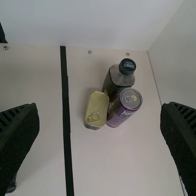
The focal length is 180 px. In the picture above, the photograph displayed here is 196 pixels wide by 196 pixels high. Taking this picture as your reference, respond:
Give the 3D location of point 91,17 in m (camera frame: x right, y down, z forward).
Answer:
(-0.018, -0.230, 0.512)

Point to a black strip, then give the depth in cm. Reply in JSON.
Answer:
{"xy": [65, 123], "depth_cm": 50.3}

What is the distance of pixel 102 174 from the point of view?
46.7 centimetres

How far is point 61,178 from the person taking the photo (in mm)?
445

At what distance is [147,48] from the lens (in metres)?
0.66

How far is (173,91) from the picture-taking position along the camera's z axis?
0.54 metres

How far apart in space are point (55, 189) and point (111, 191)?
0.453ft

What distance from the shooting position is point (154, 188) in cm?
47.6

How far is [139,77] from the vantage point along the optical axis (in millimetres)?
620

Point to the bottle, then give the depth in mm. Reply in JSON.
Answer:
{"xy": [116, 81], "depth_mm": 448}

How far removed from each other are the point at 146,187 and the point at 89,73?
37.4 cm

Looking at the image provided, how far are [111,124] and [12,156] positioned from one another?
42.3 centimetres

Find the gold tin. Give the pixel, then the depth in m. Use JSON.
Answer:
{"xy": [97, 107], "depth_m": 0.492}

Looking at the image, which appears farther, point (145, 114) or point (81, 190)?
point (145, 114)

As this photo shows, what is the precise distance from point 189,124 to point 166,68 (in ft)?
1.72

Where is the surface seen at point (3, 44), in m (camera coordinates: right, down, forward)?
(-0.287, -0.163, 0.565)

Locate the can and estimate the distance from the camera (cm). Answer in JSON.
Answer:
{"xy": [123, 107], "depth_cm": 39.4}

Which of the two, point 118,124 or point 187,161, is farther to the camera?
point 118,124

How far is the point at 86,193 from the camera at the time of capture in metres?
0.44

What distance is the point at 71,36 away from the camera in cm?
57.3
